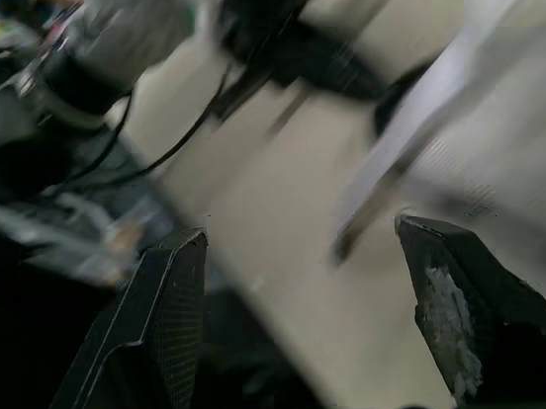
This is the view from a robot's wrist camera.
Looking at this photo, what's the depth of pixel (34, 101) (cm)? Approximately 27.8 centimeters
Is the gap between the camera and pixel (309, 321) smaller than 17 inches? Yes
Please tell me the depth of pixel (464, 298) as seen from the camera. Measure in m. Approximately 0.069 meters
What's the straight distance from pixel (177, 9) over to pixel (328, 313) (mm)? Approximately 213 millimeters
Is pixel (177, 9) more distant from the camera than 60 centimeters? No
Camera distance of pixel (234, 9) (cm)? Approximately 20.0 centimeters
